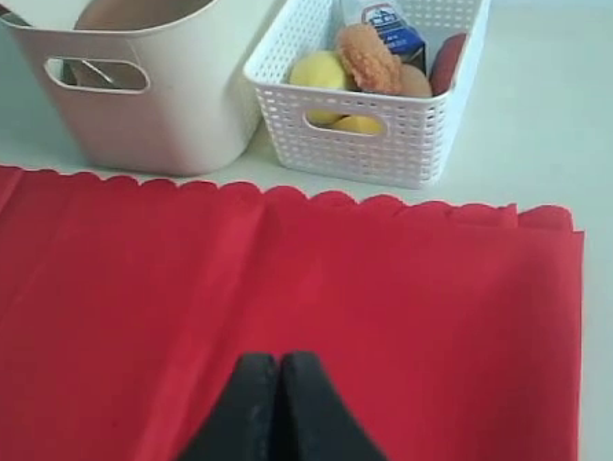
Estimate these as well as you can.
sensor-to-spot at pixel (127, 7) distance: 56.0 centimeters
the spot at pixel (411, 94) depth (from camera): 50.3 centimeters
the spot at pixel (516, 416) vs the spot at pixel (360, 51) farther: the spot at pixel (360, 51)
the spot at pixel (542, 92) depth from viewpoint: 55.2 centimeters
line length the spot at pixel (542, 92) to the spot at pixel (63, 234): 39.1 centimeters
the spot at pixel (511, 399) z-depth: 38.1 centimeters
